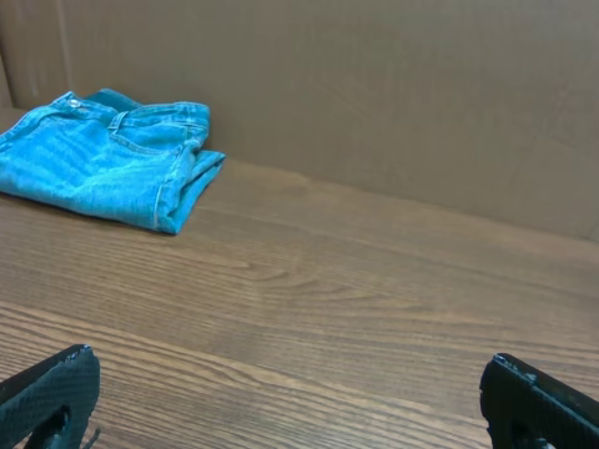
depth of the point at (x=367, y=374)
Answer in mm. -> About 313 millimetres
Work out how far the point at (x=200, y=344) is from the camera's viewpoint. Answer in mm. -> About 309 millimetres
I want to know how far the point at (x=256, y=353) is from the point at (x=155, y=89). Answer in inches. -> About 18.0 inches
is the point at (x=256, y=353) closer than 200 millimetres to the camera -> No
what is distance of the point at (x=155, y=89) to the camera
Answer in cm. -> About 60.2 centimetres
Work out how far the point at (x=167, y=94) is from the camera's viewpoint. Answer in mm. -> About 601 millimetres
